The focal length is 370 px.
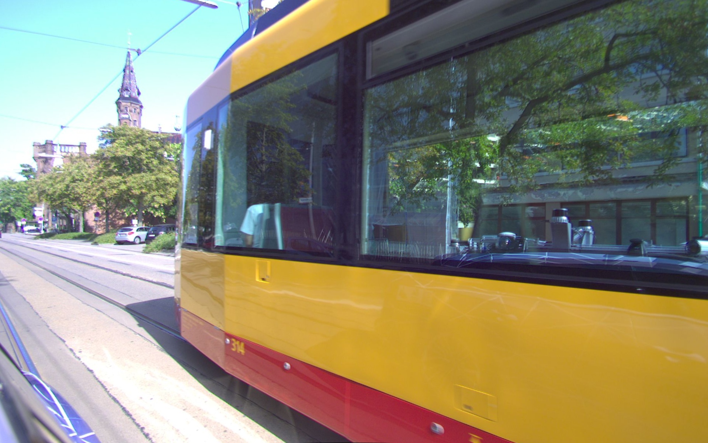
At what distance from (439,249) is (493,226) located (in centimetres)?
295

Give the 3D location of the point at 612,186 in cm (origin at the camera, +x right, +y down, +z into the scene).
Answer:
(239, -30, 334)

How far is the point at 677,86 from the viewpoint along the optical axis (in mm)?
3001

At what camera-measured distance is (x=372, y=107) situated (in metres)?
2.06

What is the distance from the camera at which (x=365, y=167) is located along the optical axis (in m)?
1.98

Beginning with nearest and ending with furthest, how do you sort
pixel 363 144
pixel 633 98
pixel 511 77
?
pixel 511 77, pixel 363 144, pixel 633 98

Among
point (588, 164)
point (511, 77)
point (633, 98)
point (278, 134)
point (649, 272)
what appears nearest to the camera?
point (511, 77)

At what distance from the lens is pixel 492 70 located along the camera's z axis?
5.16 feet

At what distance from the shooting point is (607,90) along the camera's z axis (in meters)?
3.16

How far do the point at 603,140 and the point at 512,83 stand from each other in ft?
7.87

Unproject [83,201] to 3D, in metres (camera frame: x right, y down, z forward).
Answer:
(-28.90, -2.01, 40.11)

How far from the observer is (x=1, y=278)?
11.1m

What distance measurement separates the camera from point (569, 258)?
356 cm

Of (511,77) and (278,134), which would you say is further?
(278,134)

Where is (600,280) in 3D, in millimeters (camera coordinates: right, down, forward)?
(2314, 534, 3383)

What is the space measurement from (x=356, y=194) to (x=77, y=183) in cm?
6003

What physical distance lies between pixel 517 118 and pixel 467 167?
2.64 m

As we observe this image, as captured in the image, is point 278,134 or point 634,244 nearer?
point 278,134

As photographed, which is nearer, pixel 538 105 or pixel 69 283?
pixel 538 105

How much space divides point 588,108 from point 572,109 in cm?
15

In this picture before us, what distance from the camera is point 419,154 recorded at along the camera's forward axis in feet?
15.0

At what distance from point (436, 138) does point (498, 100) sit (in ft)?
9.13

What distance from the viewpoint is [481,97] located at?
5.16 ft
